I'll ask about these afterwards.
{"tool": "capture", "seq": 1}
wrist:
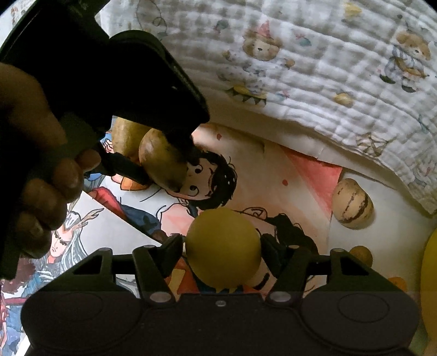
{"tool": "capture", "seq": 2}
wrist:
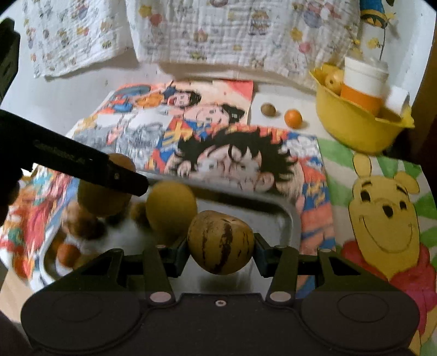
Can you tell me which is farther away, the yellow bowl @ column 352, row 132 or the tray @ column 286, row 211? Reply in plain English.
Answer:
The more distant is the yellow bowl.
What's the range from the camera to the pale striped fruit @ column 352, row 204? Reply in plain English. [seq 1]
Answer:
16cm, roughly.
